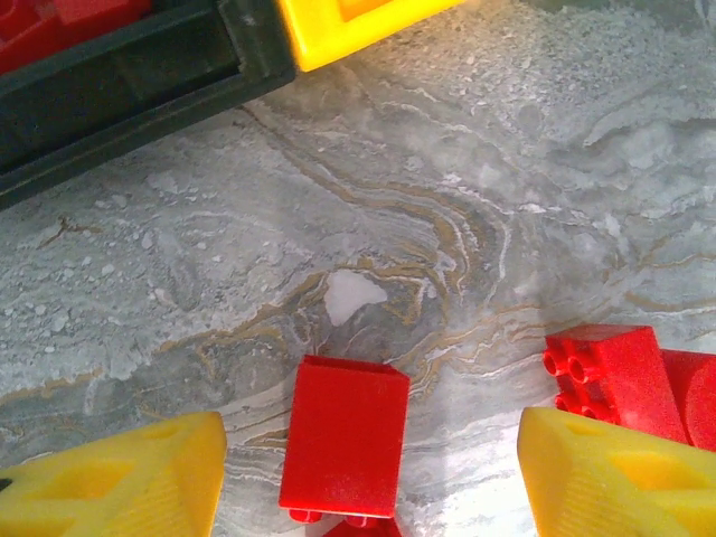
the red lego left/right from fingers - left 0.007 m
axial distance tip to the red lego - 0.020 m
